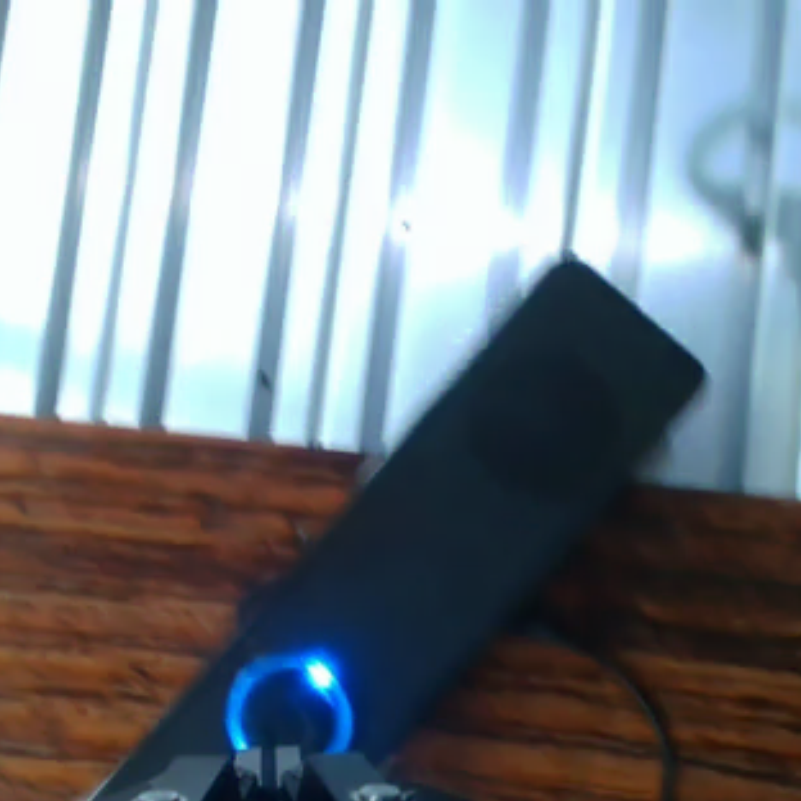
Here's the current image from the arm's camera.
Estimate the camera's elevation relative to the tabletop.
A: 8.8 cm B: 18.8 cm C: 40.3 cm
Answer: C: 40.3 cm
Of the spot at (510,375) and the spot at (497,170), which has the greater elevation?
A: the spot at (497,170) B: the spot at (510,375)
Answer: B: the spot at (510,375)
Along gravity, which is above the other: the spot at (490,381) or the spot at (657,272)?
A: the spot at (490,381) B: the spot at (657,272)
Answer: A: the spot at (490,381)
